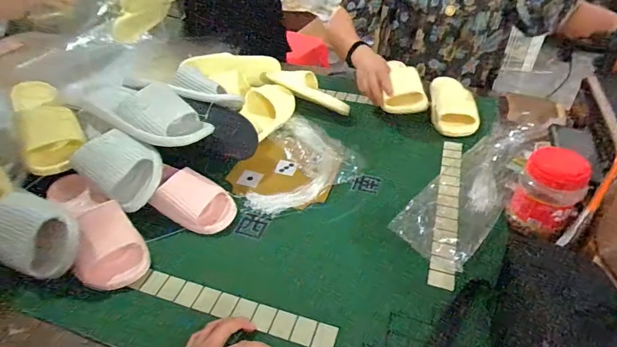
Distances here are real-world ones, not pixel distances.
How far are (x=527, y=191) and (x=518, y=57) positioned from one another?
84.75 inches

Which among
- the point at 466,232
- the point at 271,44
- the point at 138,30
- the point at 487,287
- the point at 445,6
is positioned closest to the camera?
the point at 487,287

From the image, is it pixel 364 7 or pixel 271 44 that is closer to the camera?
pixel 364 7

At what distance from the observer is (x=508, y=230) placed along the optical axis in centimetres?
65.9

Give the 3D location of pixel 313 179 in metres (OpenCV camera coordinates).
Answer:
(0.009, 0.011, 0.746)

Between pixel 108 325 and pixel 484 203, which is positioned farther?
pixel 484 203

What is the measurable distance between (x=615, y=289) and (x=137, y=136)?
73.7 centimetres

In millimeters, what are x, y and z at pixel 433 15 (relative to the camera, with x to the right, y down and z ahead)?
(330, -419, 1023)

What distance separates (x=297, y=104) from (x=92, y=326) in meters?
0.609

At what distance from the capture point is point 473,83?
1.096m

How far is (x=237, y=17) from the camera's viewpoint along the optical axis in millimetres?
1178

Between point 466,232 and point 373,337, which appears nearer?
point 373,337

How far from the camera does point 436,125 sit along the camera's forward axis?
35.16 inches

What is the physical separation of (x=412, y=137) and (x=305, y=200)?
318 millimetres

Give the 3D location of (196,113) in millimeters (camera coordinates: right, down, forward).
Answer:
(-213, -115, 735)

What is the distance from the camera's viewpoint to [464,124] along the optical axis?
2.924 ft

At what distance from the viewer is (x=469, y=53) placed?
1049mm

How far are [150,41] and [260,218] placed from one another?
73.5 cm

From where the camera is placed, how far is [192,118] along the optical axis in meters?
0.742

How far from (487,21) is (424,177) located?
524 millimetres

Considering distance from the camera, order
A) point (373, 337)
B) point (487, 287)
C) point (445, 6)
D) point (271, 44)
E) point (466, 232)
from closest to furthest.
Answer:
point (373, 337)
point (487, 287)
point (466, 232)
point (445, 6)
point (271, 44)

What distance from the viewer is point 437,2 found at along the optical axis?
1.012 metres

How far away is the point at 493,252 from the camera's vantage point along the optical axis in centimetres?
62.0
